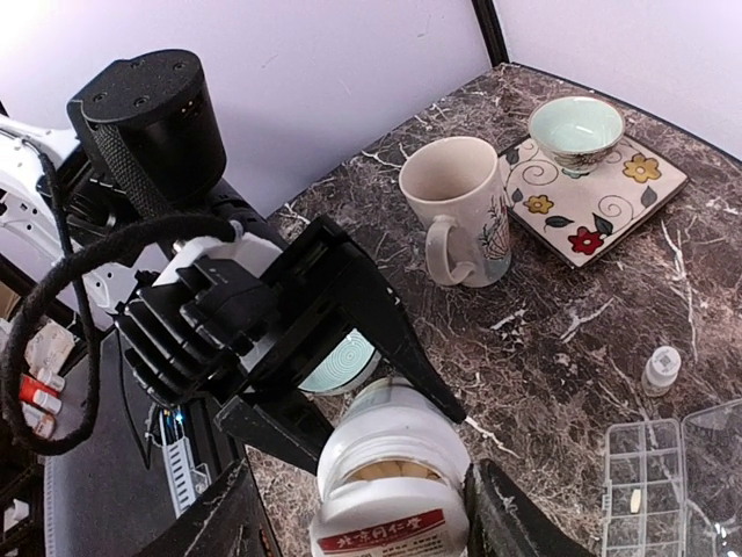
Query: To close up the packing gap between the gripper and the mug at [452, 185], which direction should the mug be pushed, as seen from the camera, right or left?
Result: Left
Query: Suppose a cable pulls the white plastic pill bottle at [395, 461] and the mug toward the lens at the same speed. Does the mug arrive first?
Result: No
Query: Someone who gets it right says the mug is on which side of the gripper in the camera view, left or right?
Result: Right
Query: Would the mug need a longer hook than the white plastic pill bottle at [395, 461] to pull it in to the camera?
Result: Yes
